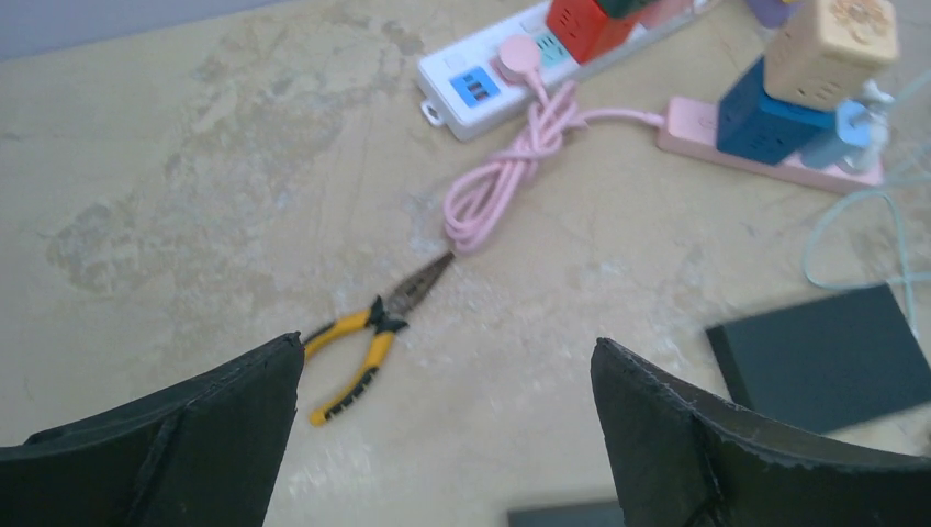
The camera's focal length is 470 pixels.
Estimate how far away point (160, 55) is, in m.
0.423
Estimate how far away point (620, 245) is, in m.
0.408
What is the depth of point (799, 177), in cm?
43.0
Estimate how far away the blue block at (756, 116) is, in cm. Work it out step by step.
Physical size ≈ 7.4 cm
Opposite edges: (727, 93), (798, 148)
Size in pixels = √((798 - 727)² + (148 - 93)²) = 90 px
Distance = focal length × physical size / size in pixels = 470 × 7.4 / 90 = 38.6 cm
